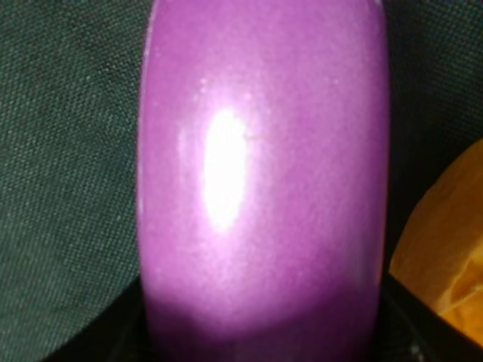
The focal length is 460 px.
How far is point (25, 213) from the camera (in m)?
0.18
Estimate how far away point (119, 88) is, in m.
0.16
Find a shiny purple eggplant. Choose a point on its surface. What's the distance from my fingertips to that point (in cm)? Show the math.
Where the fingertips would meet: pixel (258, 295), depth: about 12.4 cm
Shiny purple eggplant: pixel (264, 139), depth: about 7.7 cm
Ahead = object depth - fingertip depth = 7.7 - 12.4 = -4.7 cm
Right of the fingertips: about 0.0 cm
Down from the fingertips: about -3.7 cm
Total distance = sqrt(ahead^2 + right^2 + down^2) = sqrt((-4.7)^2 + 0.0^2 + (-3.7)^2) = 6.0 cm
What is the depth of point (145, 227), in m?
0.09
